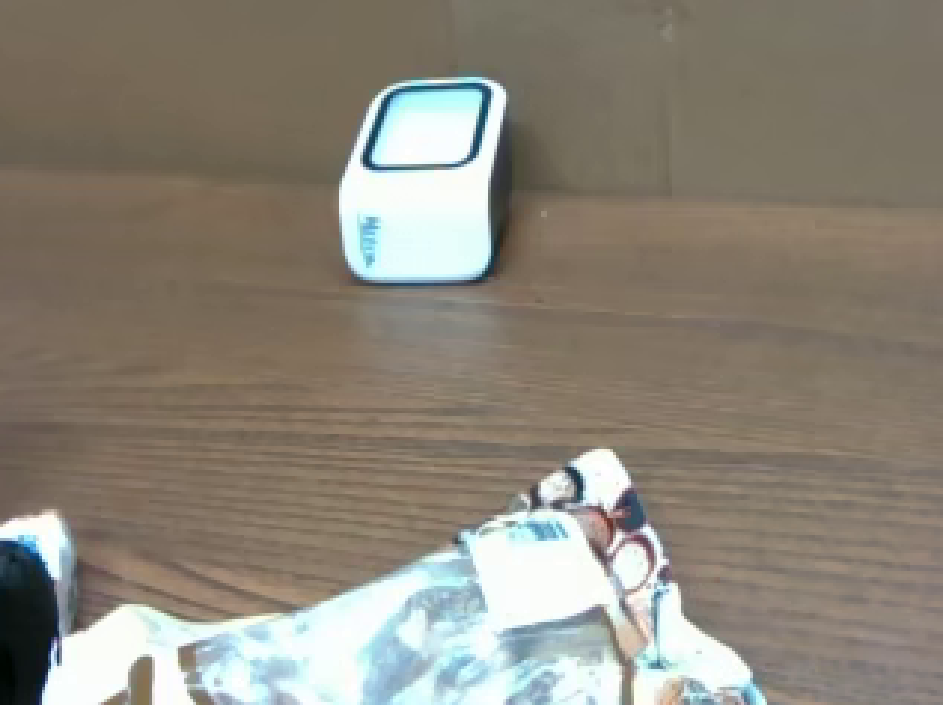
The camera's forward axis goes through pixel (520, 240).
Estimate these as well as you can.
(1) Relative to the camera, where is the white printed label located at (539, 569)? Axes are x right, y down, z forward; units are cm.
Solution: (0.6, 10.6, 30.9)
